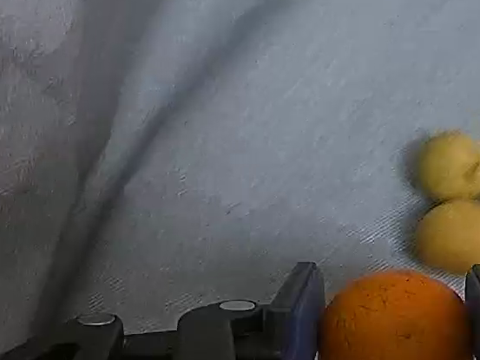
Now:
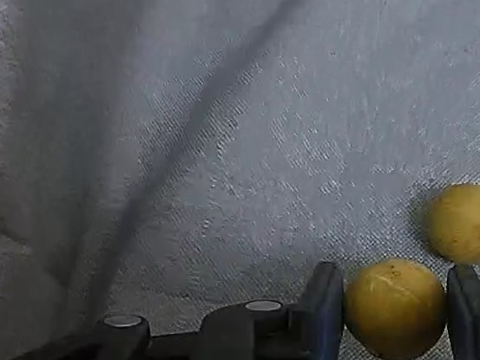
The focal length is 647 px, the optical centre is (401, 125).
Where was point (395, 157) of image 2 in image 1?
[396, 107]
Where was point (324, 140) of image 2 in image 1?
[335, 84]
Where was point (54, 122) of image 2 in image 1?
[110, 23]
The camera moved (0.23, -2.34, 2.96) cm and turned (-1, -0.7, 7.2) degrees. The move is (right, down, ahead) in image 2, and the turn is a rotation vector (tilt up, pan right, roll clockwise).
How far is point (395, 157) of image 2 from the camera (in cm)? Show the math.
Same point in image 1: (396, 107)
Lens distortion: small
Without the rotation = (396, 107) rotated by (1, 0.7, -7.2) degrees = (401, 96)
Parallax in y = 96 - 157 = -61 px
Pixels from centre = 96 - 125 = -29 px
Depth = (focal length * move down - pixels from centre * move ahead) / parallax = (647 * (-2.34) - (-29) * 2.96) / (-61) = (-1513.98 - (-85.84)) / (-61) = -1428.14 / (-61) = 23.4 cm
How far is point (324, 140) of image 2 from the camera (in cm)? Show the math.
Same point in image 1: (335, 84)
Lens distortion: small
Without the rotation = (335, 84) rotated by (1, 0.7, -7.2) degrees = (338, 81)
Parallax in y = 81 - 140 = -59 px
Pixels from centre = 81 - 125 = -44 px
Depth = (focal length * move down - pixels from centre * move ahead) / parallax = (647 * (-2.34) - (-44) * 2.96) / (-59) = (-1513.98 - (-130.24)) / (-59) = -1383.74 / (-59) = 23.5 cm
